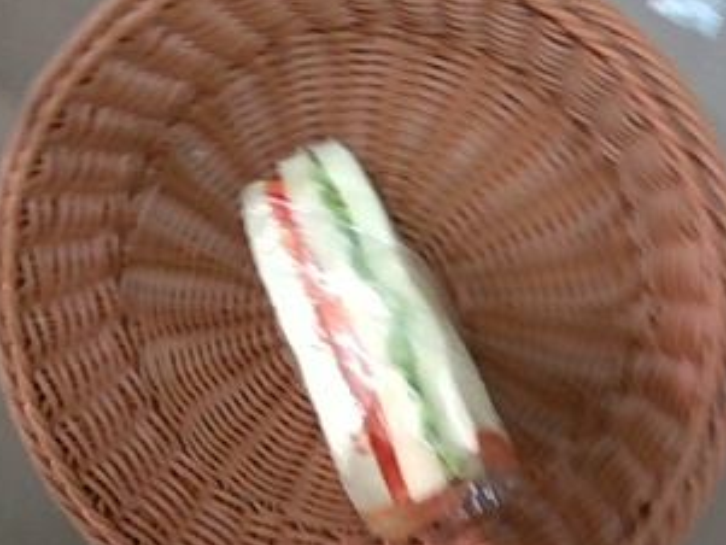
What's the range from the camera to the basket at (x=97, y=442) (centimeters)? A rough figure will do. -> around 39 centimeters
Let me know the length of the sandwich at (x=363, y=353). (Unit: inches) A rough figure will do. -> around 6 inches
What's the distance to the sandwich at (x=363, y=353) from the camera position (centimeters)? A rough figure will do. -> around 31 centimeters
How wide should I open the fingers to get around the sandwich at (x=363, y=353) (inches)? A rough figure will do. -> around 2 inches
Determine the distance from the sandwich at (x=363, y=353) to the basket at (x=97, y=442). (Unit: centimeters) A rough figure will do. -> around 15 centimeters
